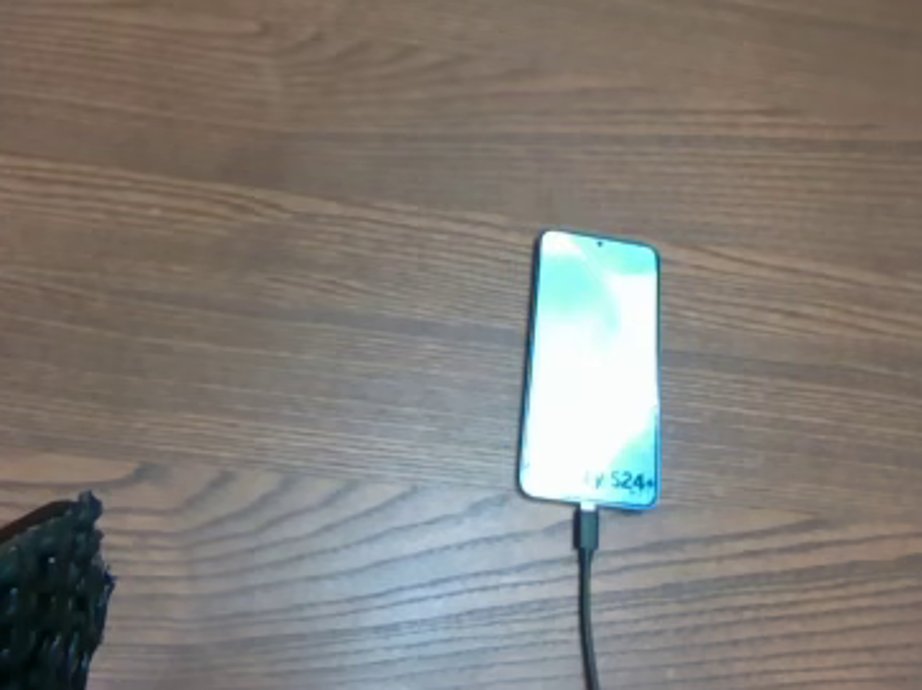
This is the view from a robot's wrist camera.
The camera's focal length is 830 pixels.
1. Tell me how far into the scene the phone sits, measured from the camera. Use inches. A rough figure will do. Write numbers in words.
eighteen inches
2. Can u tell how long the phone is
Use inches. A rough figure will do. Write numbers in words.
six inches
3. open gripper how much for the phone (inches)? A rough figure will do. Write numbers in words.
three inches
